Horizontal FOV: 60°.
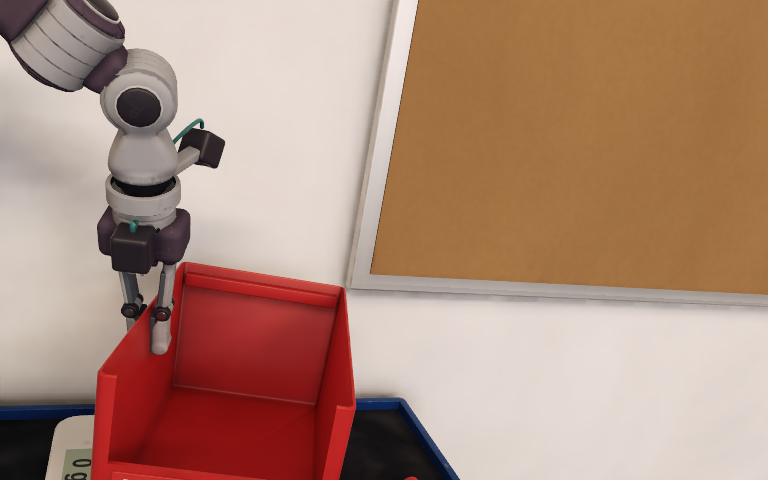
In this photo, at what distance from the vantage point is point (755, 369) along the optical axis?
38.79 inches

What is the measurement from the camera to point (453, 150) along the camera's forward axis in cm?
69.2

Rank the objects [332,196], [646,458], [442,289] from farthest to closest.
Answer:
[646,458]
[442,289]
[332,196]

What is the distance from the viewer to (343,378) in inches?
18.40

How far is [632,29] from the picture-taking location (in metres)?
0.719

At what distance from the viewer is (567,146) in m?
0.737

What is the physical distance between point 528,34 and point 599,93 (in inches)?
4.44

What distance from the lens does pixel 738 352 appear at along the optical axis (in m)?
0.961

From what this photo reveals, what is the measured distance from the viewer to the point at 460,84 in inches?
26.46

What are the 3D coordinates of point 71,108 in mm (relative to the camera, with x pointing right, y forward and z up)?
(-270, 577, 114)

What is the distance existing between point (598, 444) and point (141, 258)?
2.391ft

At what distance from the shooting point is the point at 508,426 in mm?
858

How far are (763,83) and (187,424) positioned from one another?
75.0 centimetres

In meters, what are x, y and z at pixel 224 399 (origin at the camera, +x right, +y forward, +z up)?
(-0.148, 0.619, -0.148)

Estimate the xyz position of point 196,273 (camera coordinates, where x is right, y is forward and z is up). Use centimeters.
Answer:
(-16.9, 60.0, -3.0)

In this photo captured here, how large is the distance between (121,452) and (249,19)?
379 millimetres

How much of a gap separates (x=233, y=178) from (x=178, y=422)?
0.229 meters

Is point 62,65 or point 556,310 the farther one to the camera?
point 556,310

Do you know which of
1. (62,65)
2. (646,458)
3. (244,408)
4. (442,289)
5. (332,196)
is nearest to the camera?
(62,65)

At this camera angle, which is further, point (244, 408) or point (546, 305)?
point (546, 305)

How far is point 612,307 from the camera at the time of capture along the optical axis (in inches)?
33.64

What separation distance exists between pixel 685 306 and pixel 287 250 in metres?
0.554

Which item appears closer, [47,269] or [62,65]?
[62,65]
